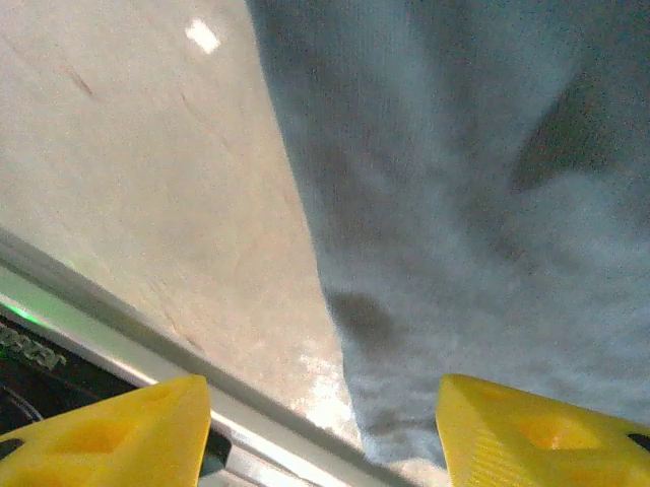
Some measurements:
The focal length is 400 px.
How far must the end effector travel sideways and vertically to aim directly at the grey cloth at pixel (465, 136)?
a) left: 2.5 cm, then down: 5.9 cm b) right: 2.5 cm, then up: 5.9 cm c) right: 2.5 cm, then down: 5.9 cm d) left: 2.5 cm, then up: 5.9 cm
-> b
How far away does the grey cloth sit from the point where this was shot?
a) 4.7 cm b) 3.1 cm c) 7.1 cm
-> c
